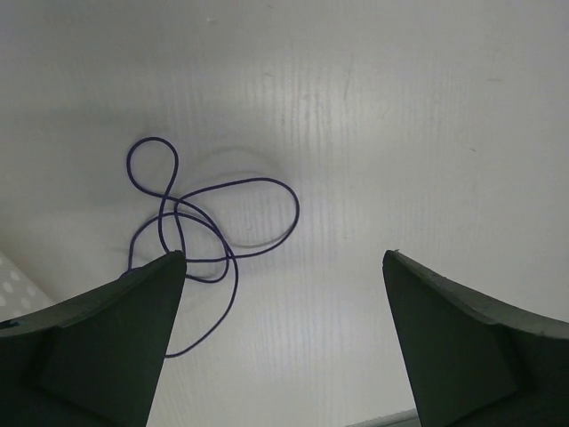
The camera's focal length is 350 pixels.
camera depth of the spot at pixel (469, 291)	9.8cm
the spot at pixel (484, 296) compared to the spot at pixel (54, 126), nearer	the spot at pixel (484, 296)
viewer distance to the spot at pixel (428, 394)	10.4cm
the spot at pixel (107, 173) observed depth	18.6cm
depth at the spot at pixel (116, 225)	19.7cm
